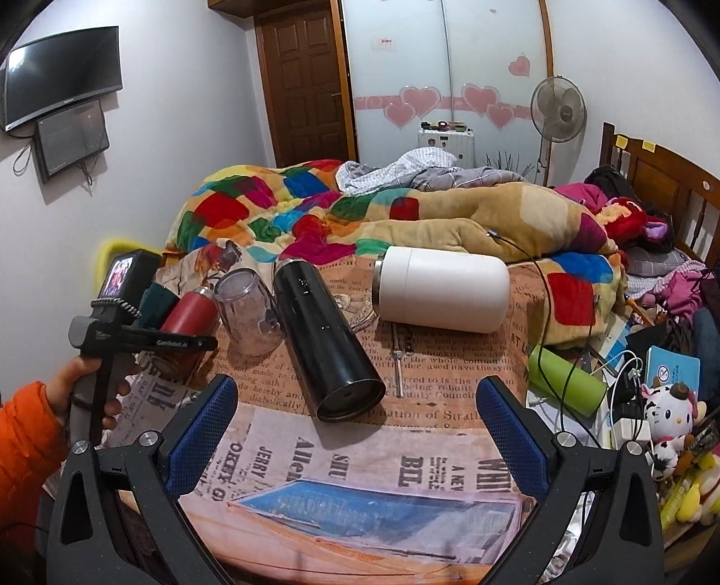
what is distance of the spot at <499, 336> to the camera Approximately 29.4 centimeters.
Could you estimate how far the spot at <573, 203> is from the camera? That's 52.4 centimeters.
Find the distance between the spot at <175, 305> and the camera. The depth is 34.6 centimeters.
